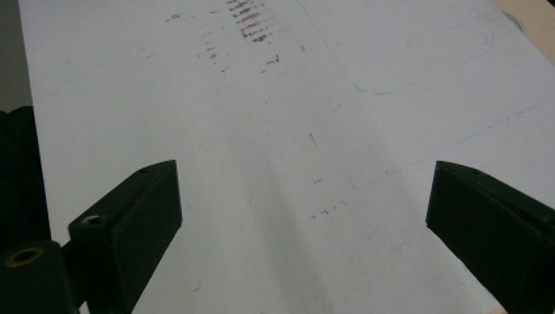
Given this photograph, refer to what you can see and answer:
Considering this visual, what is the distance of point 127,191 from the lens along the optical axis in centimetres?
7.4

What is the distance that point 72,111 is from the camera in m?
0.277

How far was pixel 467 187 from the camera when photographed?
0.078 meters

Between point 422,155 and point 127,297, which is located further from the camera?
point 422,155

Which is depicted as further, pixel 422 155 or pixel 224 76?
pixel 224 76

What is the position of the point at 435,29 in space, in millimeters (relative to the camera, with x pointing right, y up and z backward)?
(174, 140, -310)

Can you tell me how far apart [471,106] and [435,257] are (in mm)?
152

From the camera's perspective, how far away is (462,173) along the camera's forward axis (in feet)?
0.273

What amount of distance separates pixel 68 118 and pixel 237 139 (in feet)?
0.549

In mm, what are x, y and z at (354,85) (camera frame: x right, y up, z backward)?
(77, 71, -284)

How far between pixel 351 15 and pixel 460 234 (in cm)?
29.9

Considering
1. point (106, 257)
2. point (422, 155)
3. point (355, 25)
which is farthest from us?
point (355, 25)

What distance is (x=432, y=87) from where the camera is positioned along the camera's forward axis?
0.283 meters

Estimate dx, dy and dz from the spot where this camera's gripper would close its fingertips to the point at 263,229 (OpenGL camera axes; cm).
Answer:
(-2.0, -5.3, -12.1)

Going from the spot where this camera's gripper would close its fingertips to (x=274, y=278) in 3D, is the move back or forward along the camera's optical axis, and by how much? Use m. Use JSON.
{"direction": "forward", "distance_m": 0.108}

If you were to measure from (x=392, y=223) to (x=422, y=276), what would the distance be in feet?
0.147

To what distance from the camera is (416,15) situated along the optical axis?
31.8cm

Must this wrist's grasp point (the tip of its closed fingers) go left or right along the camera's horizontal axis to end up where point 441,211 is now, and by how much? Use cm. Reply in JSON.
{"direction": "right", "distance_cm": 4.3}

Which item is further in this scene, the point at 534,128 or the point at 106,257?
the point at 534,128

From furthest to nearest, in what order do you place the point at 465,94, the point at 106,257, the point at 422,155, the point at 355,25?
the point at 355,25
the point at 465,94
the point at 422,155
the point at 106,257

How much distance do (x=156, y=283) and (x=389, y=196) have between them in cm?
20.1

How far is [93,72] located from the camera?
29.4cm

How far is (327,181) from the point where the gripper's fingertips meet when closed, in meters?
0.141

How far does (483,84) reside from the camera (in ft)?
0.930

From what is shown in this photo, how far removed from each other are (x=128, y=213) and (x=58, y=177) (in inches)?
9.68

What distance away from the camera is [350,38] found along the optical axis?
306 mm

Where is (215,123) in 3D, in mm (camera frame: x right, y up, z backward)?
(-58, 31, -270)
